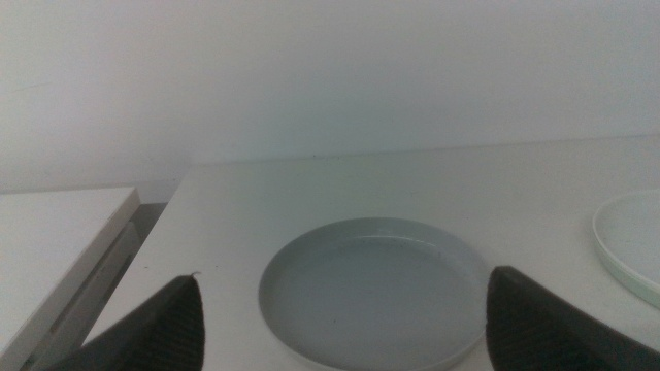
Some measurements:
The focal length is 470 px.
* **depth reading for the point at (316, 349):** 32.6 cm
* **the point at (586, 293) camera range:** 36.1 cm
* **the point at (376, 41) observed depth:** 56.3 cm
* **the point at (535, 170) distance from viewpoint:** 55.2 cm
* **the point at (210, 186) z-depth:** 58.0 cm
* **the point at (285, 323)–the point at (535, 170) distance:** 36.2 cm
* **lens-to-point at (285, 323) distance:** 34.8 cm
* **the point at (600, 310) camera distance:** 34.3 cm
